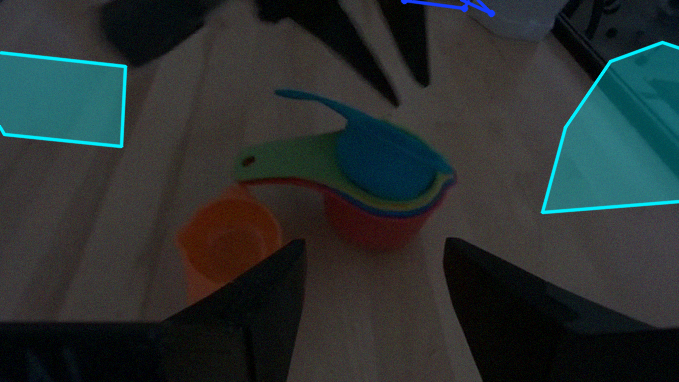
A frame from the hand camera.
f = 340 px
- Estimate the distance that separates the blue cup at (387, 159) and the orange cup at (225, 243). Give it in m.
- about 0.121 metres
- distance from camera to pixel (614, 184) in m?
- about 0.336 metres
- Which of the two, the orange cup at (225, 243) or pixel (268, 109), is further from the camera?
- pixel (268, 109)
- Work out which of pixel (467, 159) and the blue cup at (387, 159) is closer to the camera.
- the blue cup at (387, 159)
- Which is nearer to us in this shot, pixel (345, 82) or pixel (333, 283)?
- pixel (333, 283)
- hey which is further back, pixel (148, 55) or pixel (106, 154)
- pixel (106, 154)
